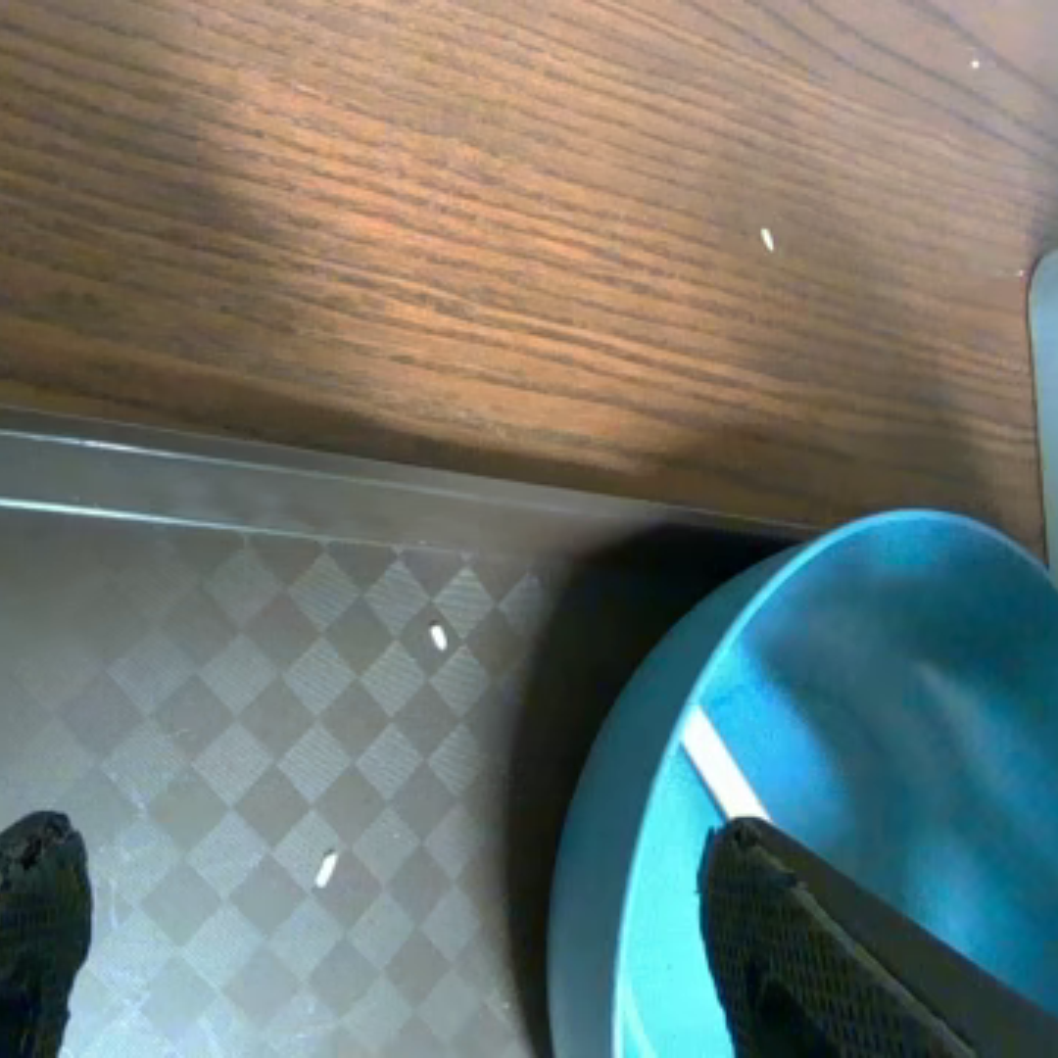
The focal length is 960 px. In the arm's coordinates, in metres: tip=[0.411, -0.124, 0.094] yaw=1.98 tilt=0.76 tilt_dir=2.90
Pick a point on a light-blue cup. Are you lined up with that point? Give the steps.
Light-blue cup: at (891, 671)
Where the gripper would land if lowered straight down: (125, 760)
Gap right in the picture ≈ 0.215 m
Gap up in the picture ≈ 0.017 m
Picture right, in the arm's axes = (cos(yaw), sin(yaw)) = (cos(1.98), sin(1.98)) = (-0.398, 0.917)
Picture up, in the arm's axes = (-sin(yaw), cos(yaw)) = (-0.917, -0.398)
Move = gap right · picture right + gap up · picture up = 0.215 · (-0.398, 0.917) + 0.017 · (-0.917, -0.398) = (-0.101, 0.190) m
Target = tip + move = (0.411, -0.124) + (-0.101, 0.190) = (0.310, 0.066) m
Distance to move = √((-0.101)² + 0.190²) = 0.215 m
Lined up (within 0.02 m)? 0.215 ≥ 0.02, so no
